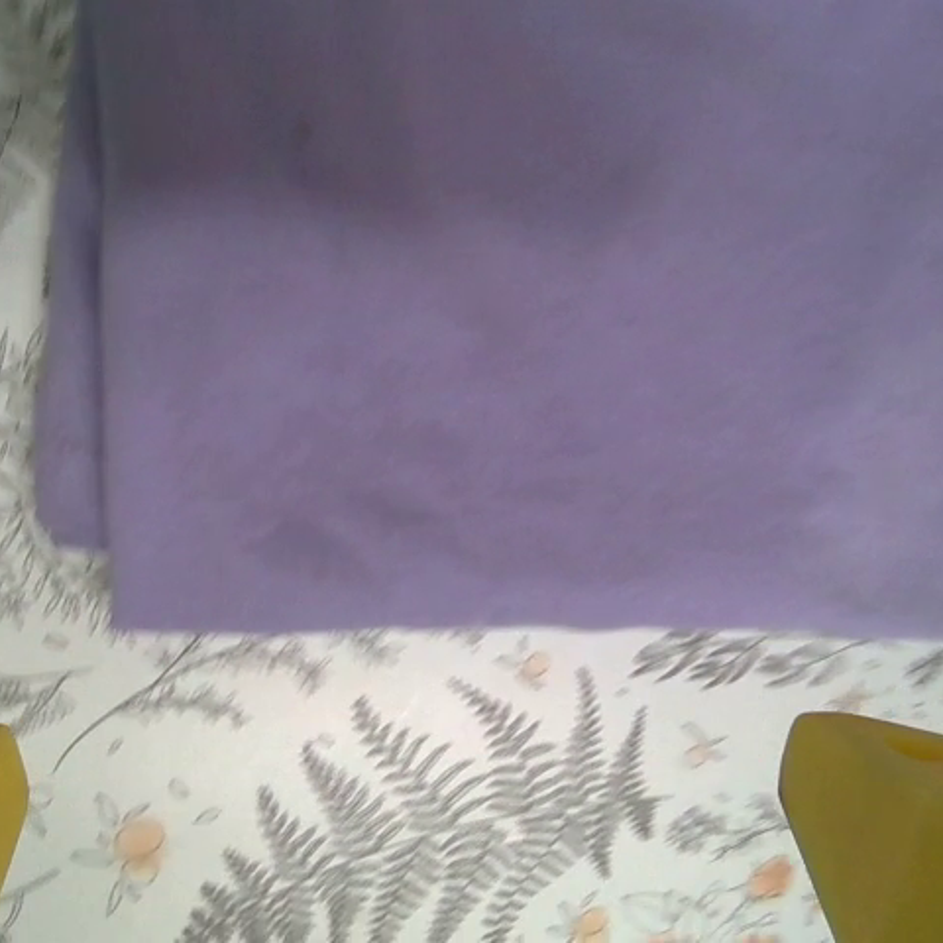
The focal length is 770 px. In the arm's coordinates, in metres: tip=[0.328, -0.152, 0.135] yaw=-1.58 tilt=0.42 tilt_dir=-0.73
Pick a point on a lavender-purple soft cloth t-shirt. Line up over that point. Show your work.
Lavender-purple soft cloth t-shirt: pixel (539, 334)
Spot straight below the gripper: (275, 542)
Error right in the image ≈ 0.074 m
Error up in the image ≈ 0.054 m
Image right, in the arm's axes = (cos(yaw), sin(yaw)) = (cos(-1.58), sin(-1.58)) = (-0.009, -1.000)
Image up, in the arm's axes = (-sin(yaw), cos(yaw)) = (1.000, -0.009)
Move = error right × image right + error up × image up = 0.074 × (-0.009, -1.000) + 0.054 × (1.000, -0.009) = (0.053, -0.074) m
Target = tip + move = (0.328, -0.152) + (0.053, -0.074) = (0.381, -0.226) m
Length of the move = √(0.053² + (-0.074)²) = 0.091 m
Lined up before the move (within 0.02 m)? 0.091 ≥ 0.02, so no
